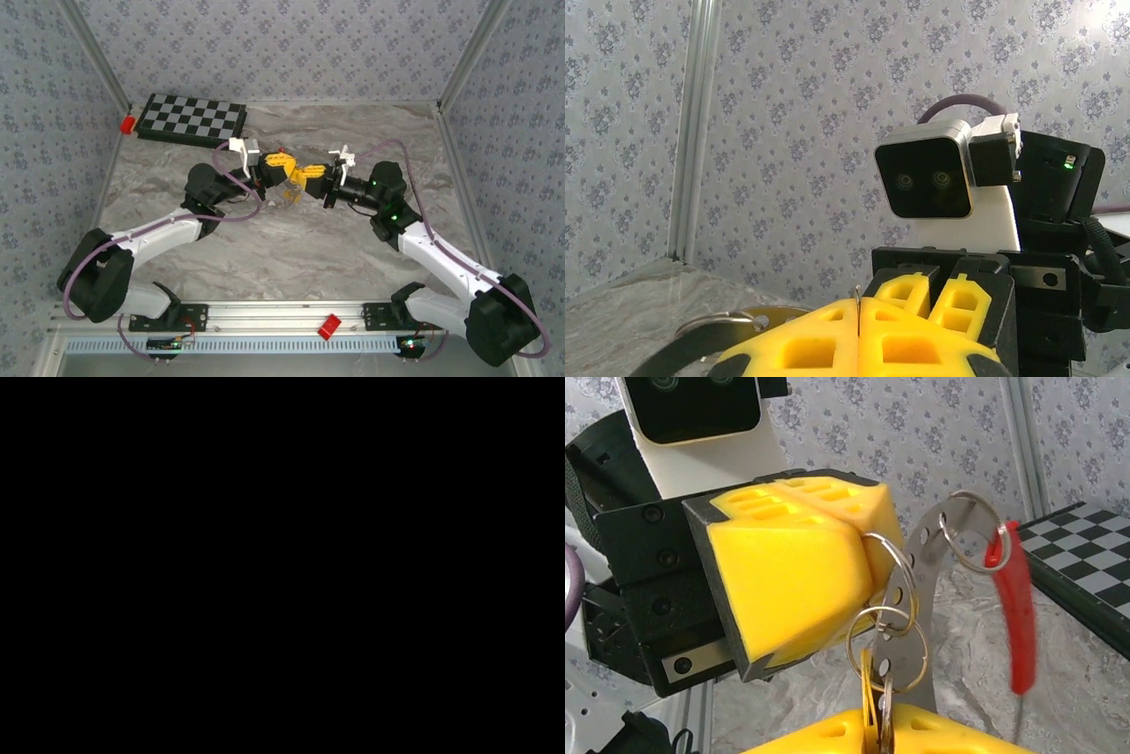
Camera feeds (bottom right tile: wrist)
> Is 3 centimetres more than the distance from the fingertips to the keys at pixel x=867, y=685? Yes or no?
yes
